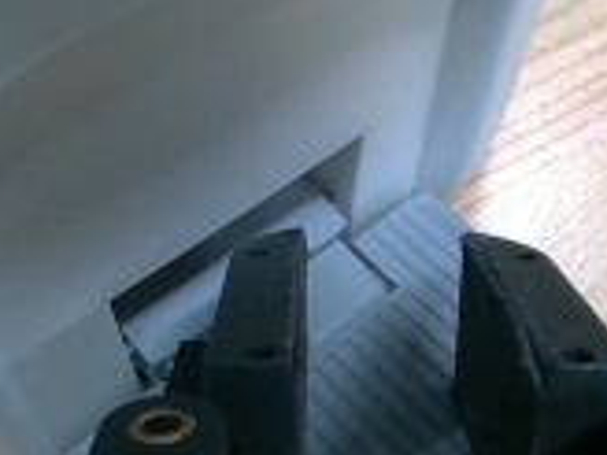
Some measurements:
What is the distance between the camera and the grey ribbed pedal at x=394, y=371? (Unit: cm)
Approx. 10.0 cm
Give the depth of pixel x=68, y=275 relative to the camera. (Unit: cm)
Approx. 6.9 cm
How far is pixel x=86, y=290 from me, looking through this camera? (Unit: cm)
Approx. 7.3 cm
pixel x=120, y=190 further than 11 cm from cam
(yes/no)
No
